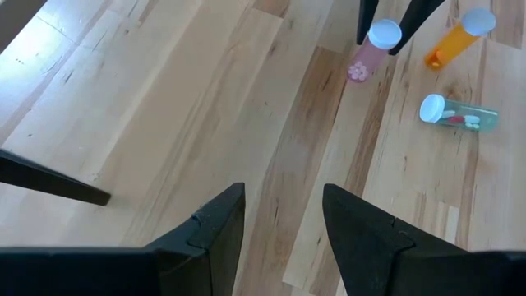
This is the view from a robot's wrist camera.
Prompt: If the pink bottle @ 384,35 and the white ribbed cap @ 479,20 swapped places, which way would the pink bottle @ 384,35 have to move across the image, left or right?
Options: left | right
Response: right

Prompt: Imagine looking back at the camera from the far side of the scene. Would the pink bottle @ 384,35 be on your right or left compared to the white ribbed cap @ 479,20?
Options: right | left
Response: right

